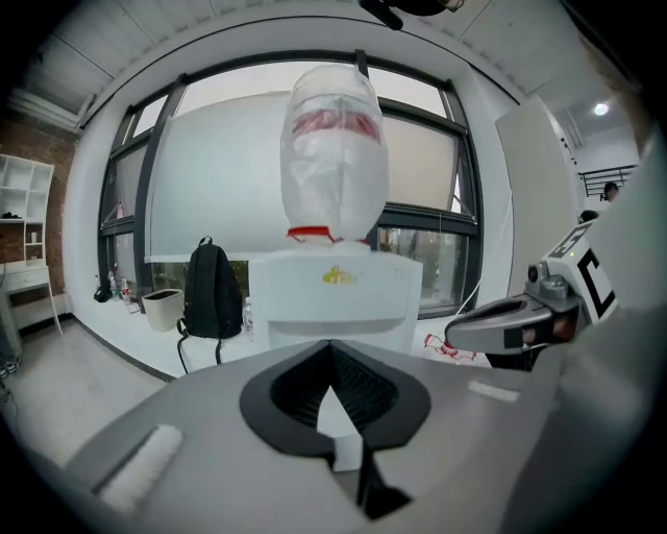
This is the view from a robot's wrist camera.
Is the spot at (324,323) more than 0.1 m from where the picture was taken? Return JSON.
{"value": true}
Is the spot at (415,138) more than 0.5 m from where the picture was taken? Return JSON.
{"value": true}
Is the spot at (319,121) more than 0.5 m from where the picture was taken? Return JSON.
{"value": false}
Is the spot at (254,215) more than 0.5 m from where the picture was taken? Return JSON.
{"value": true}
